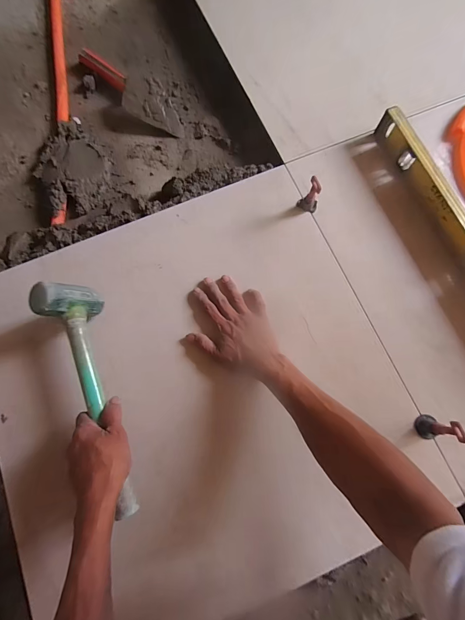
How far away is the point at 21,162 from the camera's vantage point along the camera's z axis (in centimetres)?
62.3

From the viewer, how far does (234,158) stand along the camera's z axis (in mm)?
604

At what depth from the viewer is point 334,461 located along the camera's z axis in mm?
327

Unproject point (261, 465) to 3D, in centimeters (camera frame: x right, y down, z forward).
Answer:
(4.2, 23.0, 44.2)

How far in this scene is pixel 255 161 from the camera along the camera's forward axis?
0.589 metres

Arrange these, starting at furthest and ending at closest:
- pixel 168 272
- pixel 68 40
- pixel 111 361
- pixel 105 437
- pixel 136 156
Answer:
pixel 68 40 > pixel 136 156 > pixel 168 272 > pixel 111 361 > pixel 105 437

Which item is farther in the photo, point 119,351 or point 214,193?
point 214,193

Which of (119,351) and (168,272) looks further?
(168,272)

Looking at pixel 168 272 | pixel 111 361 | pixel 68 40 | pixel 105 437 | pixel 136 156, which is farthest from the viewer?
pixel 68 40

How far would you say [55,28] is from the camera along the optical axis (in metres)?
0.695

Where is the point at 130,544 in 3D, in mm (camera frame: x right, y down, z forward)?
(-135, 310, 394)

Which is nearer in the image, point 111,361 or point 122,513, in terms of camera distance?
point 122,513

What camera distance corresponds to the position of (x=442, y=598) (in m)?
0.187

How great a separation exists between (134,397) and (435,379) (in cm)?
45.6

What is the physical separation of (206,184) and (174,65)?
35.3cm

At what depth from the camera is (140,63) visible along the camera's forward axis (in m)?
0.682

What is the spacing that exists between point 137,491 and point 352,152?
0.666 meters

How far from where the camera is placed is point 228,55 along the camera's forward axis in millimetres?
622

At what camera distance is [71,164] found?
58.9 centimetres

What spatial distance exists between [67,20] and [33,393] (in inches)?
33.89

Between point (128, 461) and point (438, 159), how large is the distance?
2.273 ft

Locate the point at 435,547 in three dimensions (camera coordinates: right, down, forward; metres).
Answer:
(0.142, 0.166, 0.208)

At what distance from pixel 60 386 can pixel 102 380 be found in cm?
9.1
